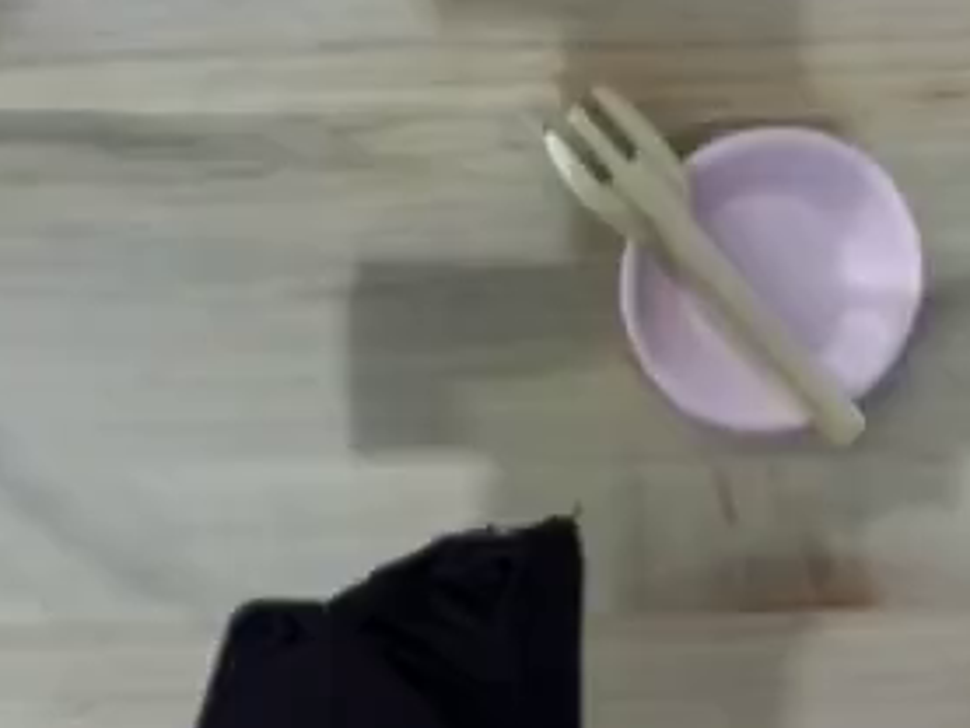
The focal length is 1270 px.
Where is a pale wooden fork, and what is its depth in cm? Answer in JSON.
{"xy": [611, 155], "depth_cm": 30.9}
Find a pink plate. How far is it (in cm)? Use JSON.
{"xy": [796, 201], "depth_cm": 33.1}
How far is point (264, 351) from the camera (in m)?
0.334
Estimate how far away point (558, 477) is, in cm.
35.2
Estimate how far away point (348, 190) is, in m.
0.324
